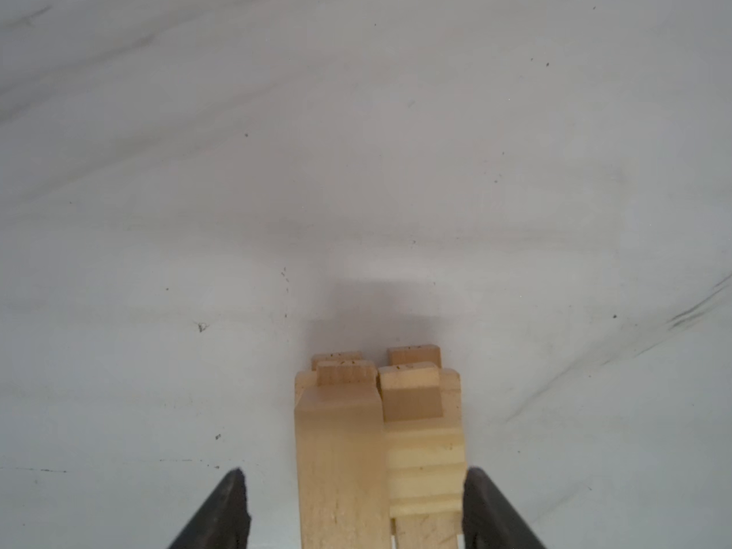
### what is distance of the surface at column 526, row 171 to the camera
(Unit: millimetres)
214

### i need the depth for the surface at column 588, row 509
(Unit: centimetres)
20.6

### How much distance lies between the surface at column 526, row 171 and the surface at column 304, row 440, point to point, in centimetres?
17.3

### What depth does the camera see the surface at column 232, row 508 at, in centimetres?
8.3

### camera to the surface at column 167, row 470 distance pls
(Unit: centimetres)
19.3

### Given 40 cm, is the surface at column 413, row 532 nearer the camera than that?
Yes

